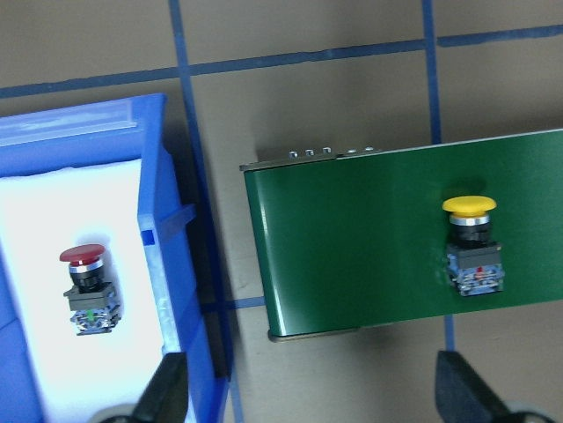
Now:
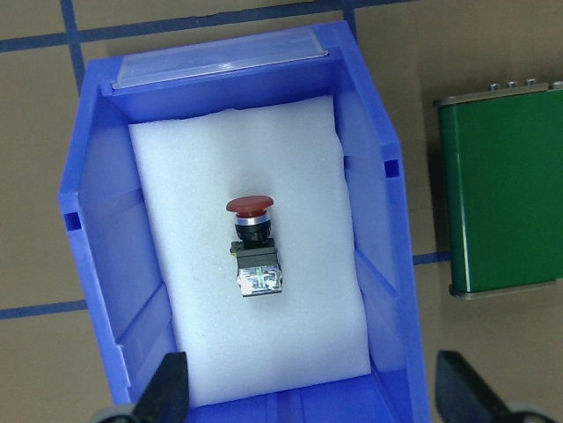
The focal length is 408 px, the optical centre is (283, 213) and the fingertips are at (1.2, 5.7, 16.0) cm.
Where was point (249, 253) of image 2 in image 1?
[79, 297]
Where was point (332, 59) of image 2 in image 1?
[138, 131]
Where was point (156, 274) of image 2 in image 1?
[9, 310]
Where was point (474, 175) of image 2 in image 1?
[278, 232]
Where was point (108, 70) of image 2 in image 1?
out of view
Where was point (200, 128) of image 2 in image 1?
[41, 184]
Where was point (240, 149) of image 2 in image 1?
[78, 202]
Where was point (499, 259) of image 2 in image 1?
[307, 307]
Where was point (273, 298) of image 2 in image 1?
[105, 336]
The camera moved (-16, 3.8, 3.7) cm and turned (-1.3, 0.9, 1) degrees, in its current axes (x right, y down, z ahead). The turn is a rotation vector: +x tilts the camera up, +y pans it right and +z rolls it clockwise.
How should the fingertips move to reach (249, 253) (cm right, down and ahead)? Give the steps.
In image 1: (79, 297)
Lens distortion: small
Without the rotation = (79, 297) rotated by (1.3, -0.9, -1) degrees = (73, 292)
Disparity in x = 73 - 249 = -176 px
Pixels from centre = 73 - 283 = -210 px
Depth = (focal length * move right - pixels from centre * move ahead) / disparity = (408 * (-16) - (-210) * 3.7) / (-176) = (-6528 - (-777)) / (-176) = -5751 / (-176) = 32.7 cm
Right of the camera = (x - centre x) * depth / focal length = (249 - 283) * 32.7 / 408 = -2.7 cm
Down from the camera = (y - centre y) * depth / focal length = (253 - 213) * 32.7 / 408 = 3.2 cm
From the fingertips = (right, down, depth) - fingertips = (-2.7, 3.2, 32.7) - (1.2, 5.7, 16.0) = (-3.9, -2.5, 16.7) cm
Between the fingers? no
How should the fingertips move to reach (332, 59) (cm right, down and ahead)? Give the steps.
In image 1: (138, 131)
Lens distortion: small
Without the rotation = (138, 131) rotated by (1.3, -0.9, -1) degrees = (129, 123)
Disparity in x = 129 - 332 = -203 px
Pixels from centre = 129 - 283 = -154 px
Depth = (focal length * move right - pixels from centre * move ahead) / disparity = (408 * (-16) - (-154) * 3.7) / (-203) = (-6528 - (-569.8)) / (-203) = -5958.2 / (-203) = 29.4 cm
Right of the camera = (x - centre x) * depth / focal length = (332 - 283) * 29.4 / 408 = 3.5 cm
Down from the camera = (y - centre y) * depth / focal length = (59 - 213) * 29.4 / 408 = -11.1 cm
From the fingertips = (right, down, depth) - fingertips = (3.5, -11.1, 29.4) - (1.2, 5.7, 16.0) = (2.3, -16.8, 13.4) cm
Between the fingers? no
